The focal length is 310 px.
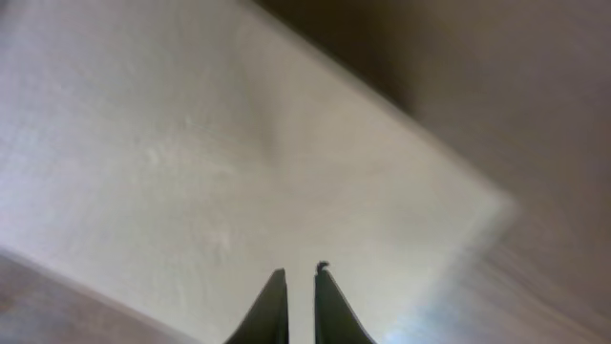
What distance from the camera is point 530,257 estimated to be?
26.0cm

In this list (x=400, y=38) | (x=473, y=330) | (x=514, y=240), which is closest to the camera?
(x=400, y=38)

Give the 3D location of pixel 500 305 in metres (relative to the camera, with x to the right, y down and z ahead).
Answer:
(0.176, 0.119, 0.272)

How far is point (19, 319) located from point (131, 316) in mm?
88

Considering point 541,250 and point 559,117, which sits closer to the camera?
point 559,117

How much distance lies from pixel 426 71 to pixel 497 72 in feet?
0.171

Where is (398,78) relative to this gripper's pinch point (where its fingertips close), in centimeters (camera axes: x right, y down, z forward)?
(6.7, -9.9, 12.1)

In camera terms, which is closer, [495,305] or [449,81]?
[449,81]

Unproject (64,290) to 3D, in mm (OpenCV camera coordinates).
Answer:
(-190, 95, 245)

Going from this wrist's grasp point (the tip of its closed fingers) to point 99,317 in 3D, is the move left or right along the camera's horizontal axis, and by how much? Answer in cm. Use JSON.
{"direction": "left", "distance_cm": 16.8}

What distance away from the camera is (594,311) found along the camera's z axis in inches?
10.99

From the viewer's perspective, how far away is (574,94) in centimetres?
22.5

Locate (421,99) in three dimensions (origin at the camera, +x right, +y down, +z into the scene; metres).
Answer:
(0.085, -0.051, 0.220)

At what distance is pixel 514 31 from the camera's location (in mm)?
211

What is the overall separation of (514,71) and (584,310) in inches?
9.07

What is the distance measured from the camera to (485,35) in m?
0.211

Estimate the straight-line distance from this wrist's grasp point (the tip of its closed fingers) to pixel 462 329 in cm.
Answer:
25.6

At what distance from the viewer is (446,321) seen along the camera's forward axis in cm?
27.4

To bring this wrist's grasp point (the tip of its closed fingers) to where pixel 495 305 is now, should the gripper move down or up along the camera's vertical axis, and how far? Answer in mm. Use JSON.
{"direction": "down", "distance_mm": 83}

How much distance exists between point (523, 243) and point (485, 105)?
12.4 centimetres

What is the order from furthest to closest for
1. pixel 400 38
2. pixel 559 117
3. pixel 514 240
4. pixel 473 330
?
pixel 473 330, pixel 514 240, pixel 559 117, pixel 400 38

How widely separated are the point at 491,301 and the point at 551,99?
174 mm

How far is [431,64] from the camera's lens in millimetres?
214

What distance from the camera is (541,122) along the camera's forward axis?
229 mm

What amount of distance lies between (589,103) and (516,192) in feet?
0.266

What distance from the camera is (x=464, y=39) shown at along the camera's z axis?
0.211 metres

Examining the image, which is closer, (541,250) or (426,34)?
(426,34)
